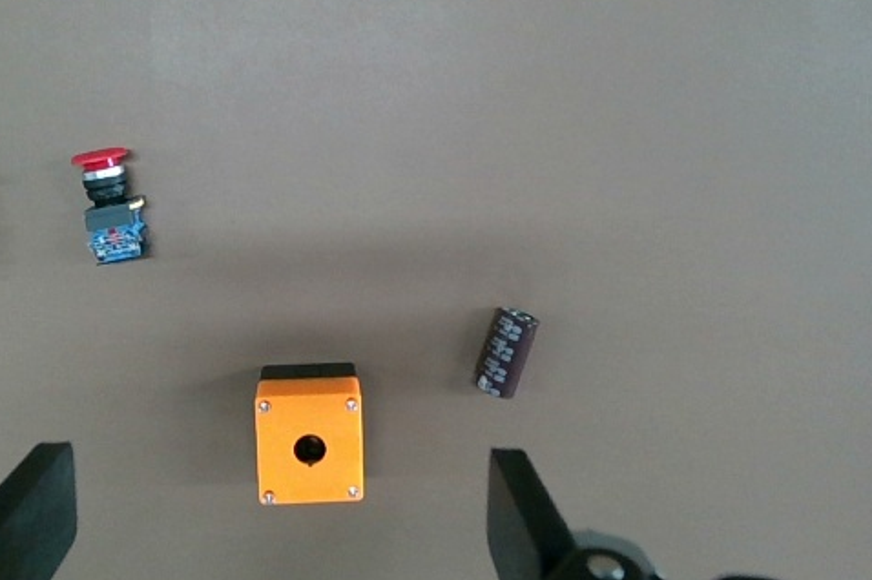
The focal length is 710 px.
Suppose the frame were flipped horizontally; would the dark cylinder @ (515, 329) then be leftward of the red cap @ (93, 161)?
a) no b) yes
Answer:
b
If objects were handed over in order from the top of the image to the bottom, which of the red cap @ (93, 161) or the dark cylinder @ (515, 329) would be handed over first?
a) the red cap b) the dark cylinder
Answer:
a
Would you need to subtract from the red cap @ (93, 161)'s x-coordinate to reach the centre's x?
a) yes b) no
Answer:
b
